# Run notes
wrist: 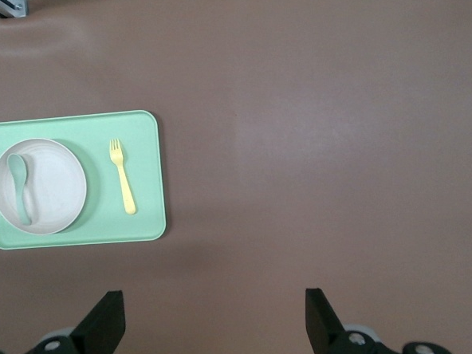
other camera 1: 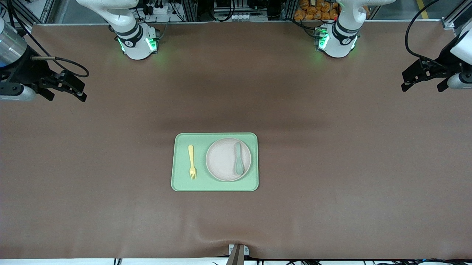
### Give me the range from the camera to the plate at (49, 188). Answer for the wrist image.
about 0.638 metres

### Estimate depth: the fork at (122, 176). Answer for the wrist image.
about 0.631 metres

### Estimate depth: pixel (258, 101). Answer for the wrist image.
about 0.616 metres

